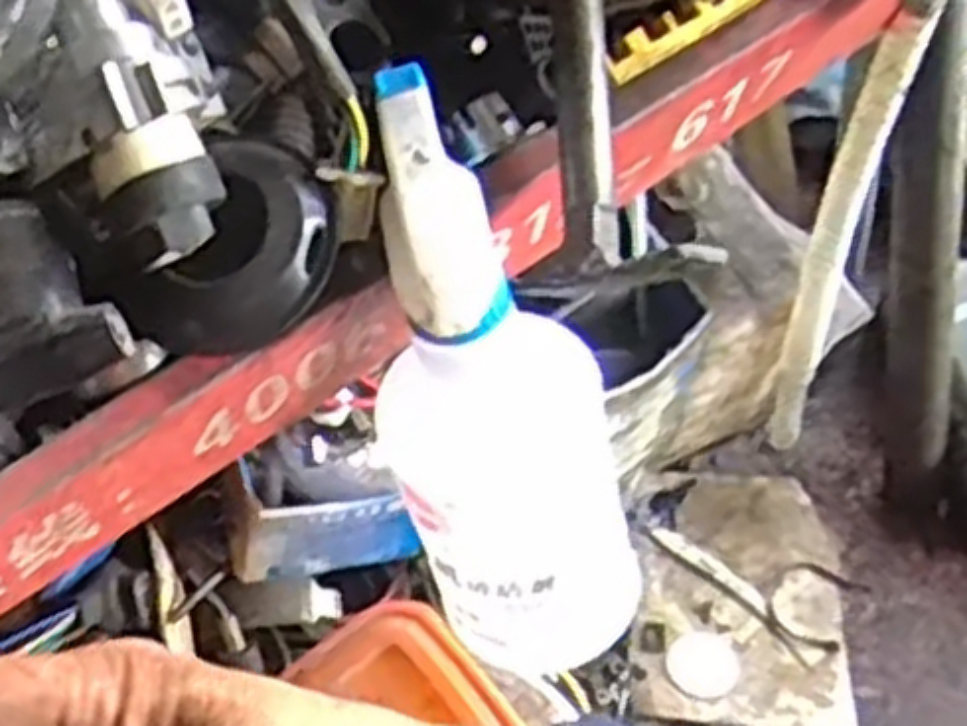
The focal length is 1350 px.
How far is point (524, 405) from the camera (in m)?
0.401
